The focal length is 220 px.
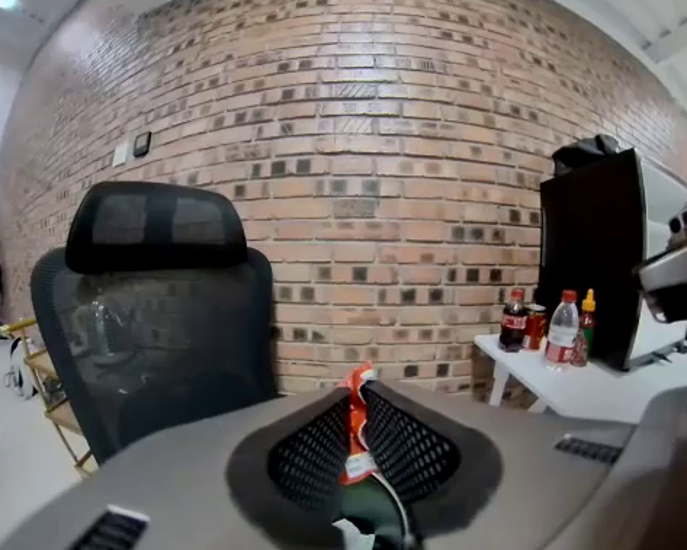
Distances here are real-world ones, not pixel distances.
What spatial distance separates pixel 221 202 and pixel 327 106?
16.17 inches

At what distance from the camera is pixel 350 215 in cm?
57.9

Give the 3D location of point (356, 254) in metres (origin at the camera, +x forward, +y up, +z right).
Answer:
(0.590, 0.056, 0.036)

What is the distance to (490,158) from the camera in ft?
1.72

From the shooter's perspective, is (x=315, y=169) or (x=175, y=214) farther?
(x=315, y=169)

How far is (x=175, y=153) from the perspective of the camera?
0.59 m

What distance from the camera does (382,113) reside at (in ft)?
1.76

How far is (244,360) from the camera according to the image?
46.9 centimetres

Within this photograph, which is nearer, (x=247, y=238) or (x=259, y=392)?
(x=259, y=392)

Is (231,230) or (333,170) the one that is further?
(333,170)

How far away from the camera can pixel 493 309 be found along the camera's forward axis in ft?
1.89

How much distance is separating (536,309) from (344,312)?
0.51 m

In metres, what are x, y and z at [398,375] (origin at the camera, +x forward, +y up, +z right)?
(0.623, -0.307, 0.167)

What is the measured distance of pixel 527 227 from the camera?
538 millimetres

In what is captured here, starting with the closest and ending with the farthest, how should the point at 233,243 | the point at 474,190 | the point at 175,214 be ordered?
1. the point at 175,214
2. the point at 233,243
3. the point at 474,190

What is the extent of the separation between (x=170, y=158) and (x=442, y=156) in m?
0.88

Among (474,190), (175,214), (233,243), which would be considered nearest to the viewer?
(175,214)

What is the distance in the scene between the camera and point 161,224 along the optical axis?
35.4 centimetres

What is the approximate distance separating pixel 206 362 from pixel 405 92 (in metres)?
0.87

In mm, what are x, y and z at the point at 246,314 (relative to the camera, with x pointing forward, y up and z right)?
(496, -93, -232)

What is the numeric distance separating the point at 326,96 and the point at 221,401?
84.0 cm

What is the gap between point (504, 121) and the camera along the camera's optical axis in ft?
1.64

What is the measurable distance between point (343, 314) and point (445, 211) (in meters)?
0.41
